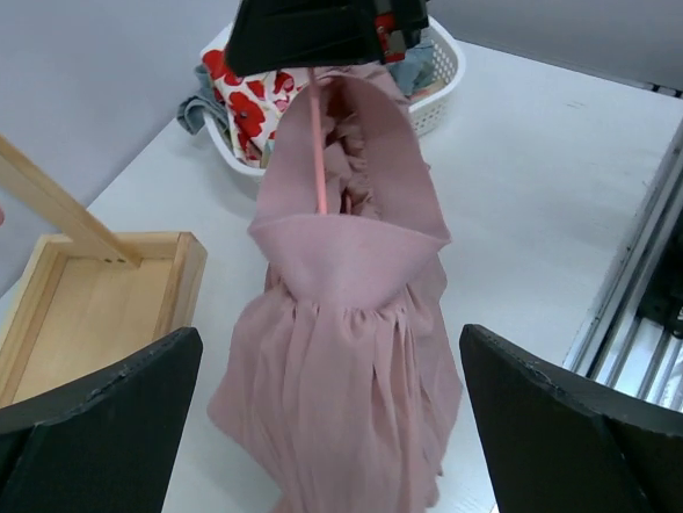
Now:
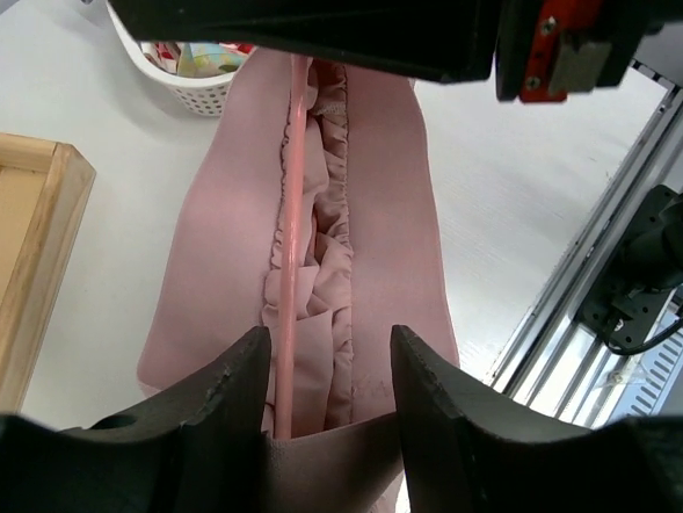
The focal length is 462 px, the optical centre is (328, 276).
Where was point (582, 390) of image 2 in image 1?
[659, 380]
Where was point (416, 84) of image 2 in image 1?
[453, 142]
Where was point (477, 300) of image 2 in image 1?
[536, 309]
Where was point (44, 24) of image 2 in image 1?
[166, 156]
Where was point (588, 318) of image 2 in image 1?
[650, 311]
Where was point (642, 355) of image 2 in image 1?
out of view
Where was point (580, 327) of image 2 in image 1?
[645, 322]
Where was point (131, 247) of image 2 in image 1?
[238, 304]
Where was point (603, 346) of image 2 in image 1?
[672, 337]
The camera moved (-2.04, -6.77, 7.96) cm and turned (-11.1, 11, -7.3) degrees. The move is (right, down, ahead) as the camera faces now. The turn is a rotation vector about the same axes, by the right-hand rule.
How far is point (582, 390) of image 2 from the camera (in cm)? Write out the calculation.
Same point in image 1: (659, 380)
Lens distortion: too large to triangulate
Depth by eye: about 45.2 cm
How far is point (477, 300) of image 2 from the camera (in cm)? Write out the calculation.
Same point in image 1: (536, 309)
Lens distortion: small
With the camera's turn undone = (536, 309) rotated by (11.1, -11, 7.3) degrees = (437, 239)
Shift in y = 239 - 300 = -61 px
Pixels from centre = 239 - 276 = -37 px
Depth = (focal length * move down - pixels from centre * move ahead) / shift = (462 * (-6.77) - (-37) * 7.96) / (-61) = (-3127.74 - (-294.52)) / (-61) = -2833.22 / (-61) = 46.4 cm
